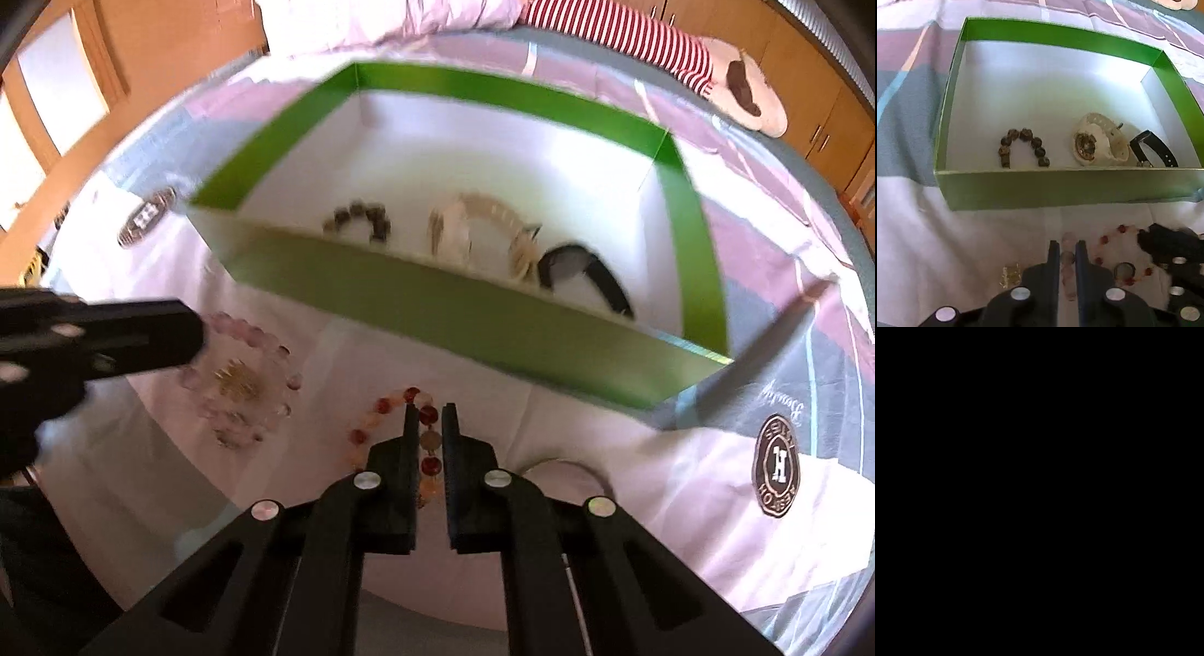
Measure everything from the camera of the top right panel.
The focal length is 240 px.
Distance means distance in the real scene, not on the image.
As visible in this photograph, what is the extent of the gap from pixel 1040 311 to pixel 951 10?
49.3 centimetres

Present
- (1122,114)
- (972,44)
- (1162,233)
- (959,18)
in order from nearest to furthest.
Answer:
(1162,233) → (972,44) → (1122,114) → (959,18)

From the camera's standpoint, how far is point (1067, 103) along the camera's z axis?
0.958ft

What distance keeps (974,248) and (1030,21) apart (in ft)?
0.825

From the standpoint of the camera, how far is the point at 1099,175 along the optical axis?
16.9 centimetres

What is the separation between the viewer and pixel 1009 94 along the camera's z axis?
28.0 centimetres

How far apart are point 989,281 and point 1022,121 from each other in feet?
0.544

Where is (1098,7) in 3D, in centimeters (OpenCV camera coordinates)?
(13.3, -40.1, 50.7)

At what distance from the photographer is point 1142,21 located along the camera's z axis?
53.3 cm

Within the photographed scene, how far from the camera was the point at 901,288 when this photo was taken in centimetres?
15.5

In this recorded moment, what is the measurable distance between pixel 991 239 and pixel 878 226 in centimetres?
10.7

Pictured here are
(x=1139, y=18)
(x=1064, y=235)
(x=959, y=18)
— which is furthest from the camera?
(x=1139, y=18)

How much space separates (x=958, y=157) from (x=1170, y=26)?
737mm

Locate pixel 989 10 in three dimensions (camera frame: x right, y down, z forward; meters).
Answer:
(-0.105, -0.296, 0.393)

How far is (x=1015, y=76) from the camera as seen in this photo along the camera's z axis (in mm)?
298

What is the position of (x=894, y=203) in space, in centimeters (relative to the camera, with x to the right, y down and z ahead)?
(-13.4, 3.3, 18.9)

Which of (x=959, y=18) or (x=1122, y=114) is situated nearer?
(x=1122, y=114)

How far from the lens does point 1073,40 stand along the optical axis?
0.283 m

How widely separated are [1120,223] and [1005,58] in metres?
0.244

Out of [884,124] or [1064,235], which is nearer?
[1064,235]

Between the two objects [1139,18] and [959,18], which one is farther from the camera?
[1139,18]

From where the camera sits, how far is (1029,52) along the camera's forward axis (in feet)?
0.959

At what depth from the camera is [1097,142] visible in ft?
0.722
